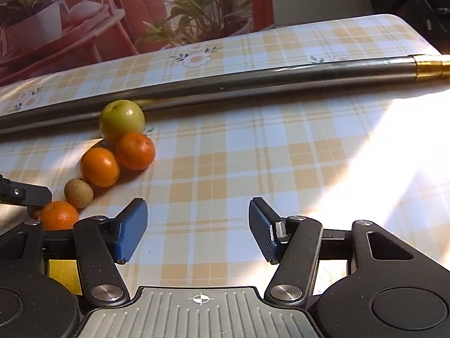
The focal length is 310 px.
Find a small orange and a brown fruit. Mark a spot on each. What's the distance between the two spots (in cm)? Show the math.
Small orange: at (135, 150), depth ≈ 26.6 cm
Brown fruit: at (79, 194), depth ≈ 25.1 cm
Gap in the image plane ≈ 6.3 cm
Depth gap = 26.6 − 25.1 = 1.5 cm
Distance = √(gap in the image plane² + depth gap²) = √(6.3² + 1.5²) = 6.5 cm
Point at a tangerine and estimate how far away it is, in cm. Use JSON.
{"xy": [59, 214], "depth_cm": 23.2}
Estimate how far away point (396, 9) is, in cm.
86.9
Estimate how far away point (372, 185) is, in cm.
21.5
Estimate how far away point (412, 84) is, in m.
0.276
